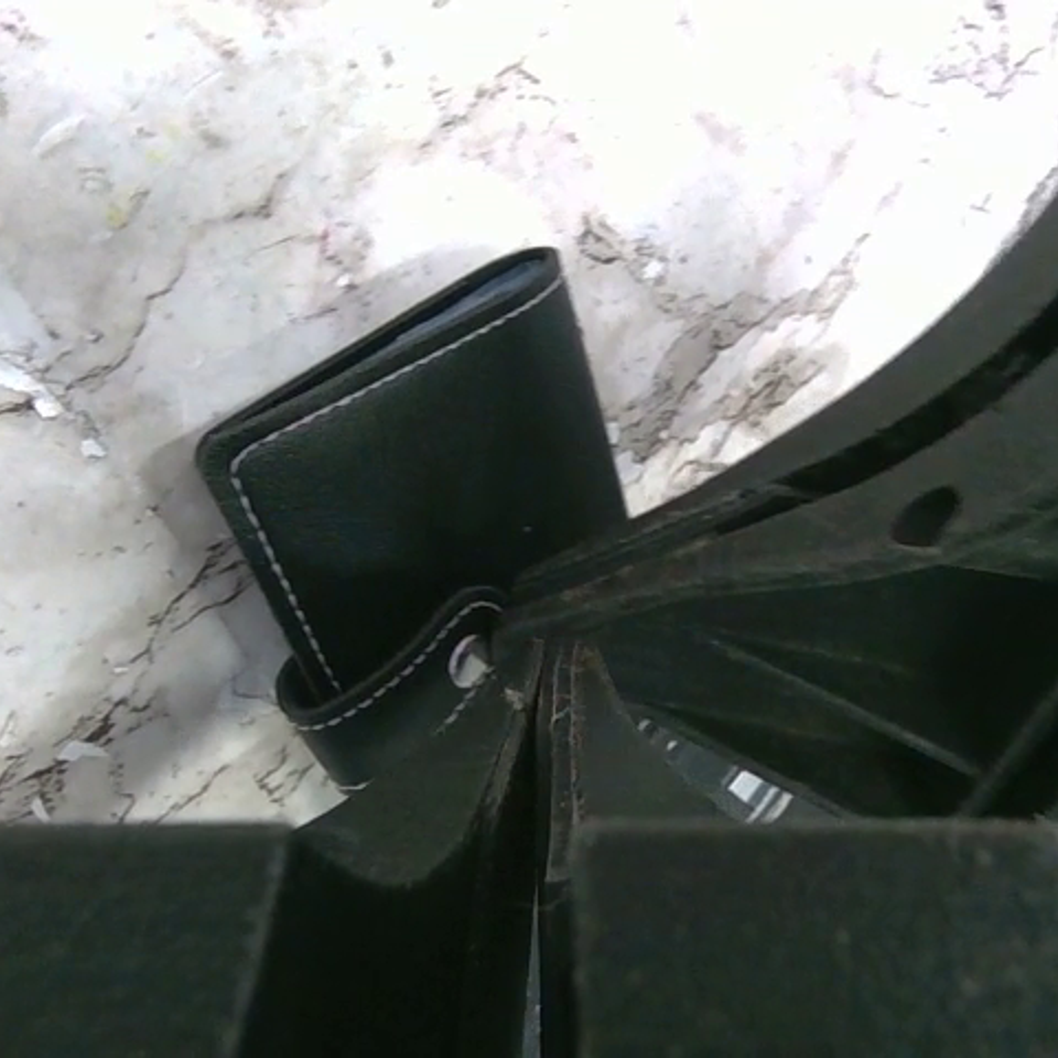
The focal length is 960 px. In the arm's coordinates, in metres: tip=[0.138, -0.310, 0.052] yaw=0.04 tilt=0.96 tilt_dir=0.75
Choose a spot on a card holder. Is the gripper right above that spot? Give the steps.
Card holder: pixel (408, 474)
Going straight down, the gripper lands at: (451, 621)
Error right in the picture ≈ -0.005 m
Error up in the picture ≈ 0.026 m
Picture right, in the arm's axes = (cos(yaw), sin(yaw)) = (cos(0.04), sin(0.04)) = (0.999, 0.040)
Picture up, in the arm's axes = (-sin(yaw), cos(yaw)) = (-0.040, 0.999)
Move = error right · picture right + error up · picture up = -0.005 · (0.999, 0.040) + 0.026 · (-0.040, 0.999) = (-0.006, 0.026) m
New position = tip + move = (0.138, -0.310) + (-0.006, 0.026) = (0.132, -0.284) m
Distance to move = √((-0.006)² + 0.026²) = 0.027 m
Lined up (within 0.02 m)? 0.027 ≥ 0.02, so no
